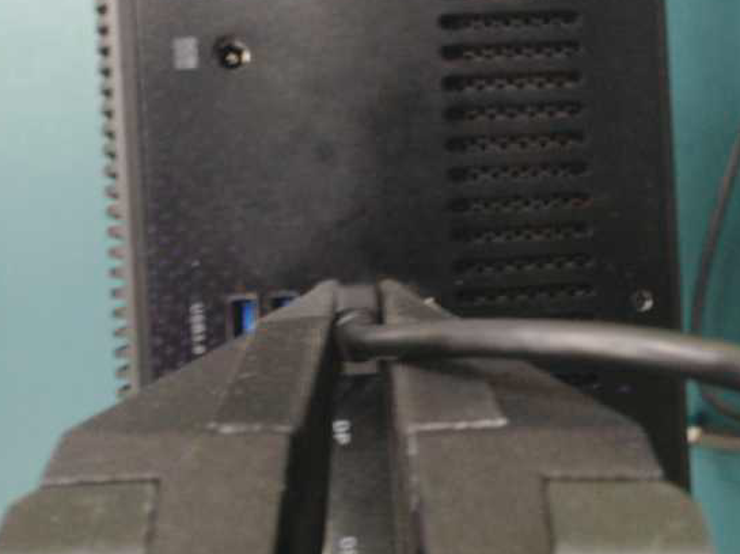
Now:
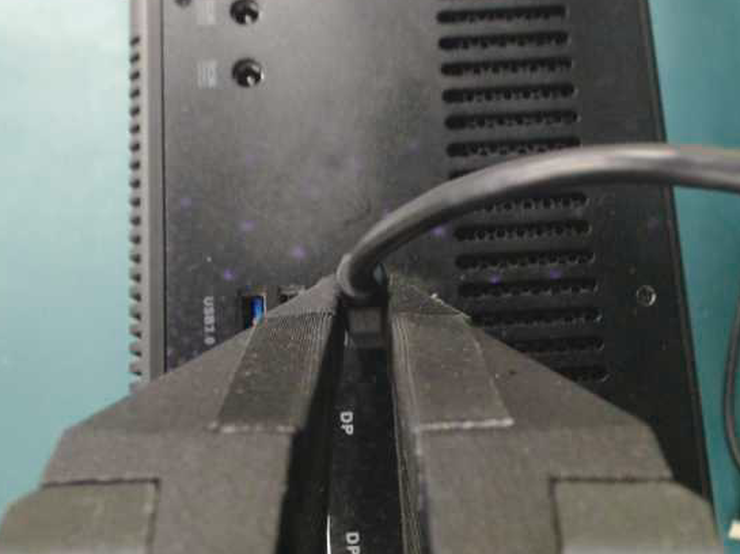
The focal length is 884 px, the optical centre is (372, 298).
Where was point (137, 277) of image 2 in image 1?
[118, 275]
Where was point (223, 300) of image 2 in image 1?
[211, 307]
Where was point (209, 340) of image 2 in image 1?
[198, 349]
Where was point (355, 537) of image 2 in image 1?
[349, 541]
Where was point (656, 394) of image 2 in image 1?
[646, 397]
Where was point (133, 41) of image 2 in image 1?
[100, 9]
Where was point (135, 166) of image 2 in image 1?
[110, 155]
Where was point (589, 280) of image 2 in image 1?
[587, 284]
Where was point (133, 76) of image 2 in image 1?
[102, 51]
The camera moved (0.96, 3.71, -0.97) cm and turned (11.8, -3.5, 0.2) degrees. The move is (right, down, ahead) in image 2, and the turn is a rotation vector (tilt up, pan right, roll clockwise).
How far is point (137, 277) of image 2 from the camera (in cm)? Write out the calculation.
Same point in image 1: (118, 275)
Lens distortion: small
Corrected for the turn = (118, 275) rotated by (-11.8, 3.5, -0.2) degrees = (172, 459)
Disparity in y = 459 - 277 = 182 px
Pixels from centre = 459 - 298 = 161 px
Depth = (focal length * move down - pixels from centre * move ahead) / disparity = (884 * 3.71 - 161 * (-0.97)) / 182 = (3279.64 - (-156.17)) / 182 = 3435.81 / 182 = 18.9 cm
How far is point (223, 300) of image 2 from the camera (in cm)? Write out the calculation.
Same point in image 1: (211, 307)
Lens distortion: small
Corrected for the turn = (211, 307) rotated by (-11.8, 3.5, -0.2) degrees = (264, 492)
Disparity in y = 492 - 300 = 192 px
Pixels from centre = 492 - 298 = 194 px
Depth = (focal length * move down - pixels from centre * move ahead) / disparity = (884 * 3.71 - 194 * (-0.97)) / 192 = (3279.64 - (-188.18)) / 192 = 3467.82 / 192 = 18.1 cm
